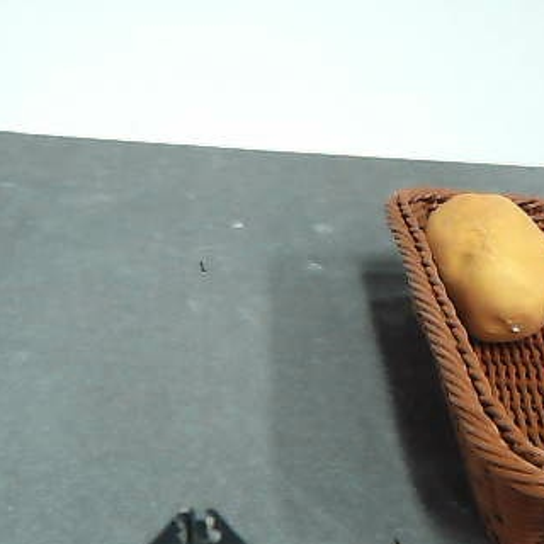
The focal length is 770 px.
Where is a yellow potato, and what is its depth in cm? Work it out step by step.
Location: (493, 255)
Opposite edges: (468, 194), (527, 335)
Apparent size = √((527 - 468)² + (335 - 194)²) = 153 px
True size ≈ 8.1 cm
Distance = focal length × true size / apparent size = 770 × 8.1 / 153 = 40.8 cm
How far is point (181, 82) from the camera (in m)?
0.672
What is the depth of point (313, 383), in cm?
38.6
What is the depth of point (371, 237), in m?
0.552
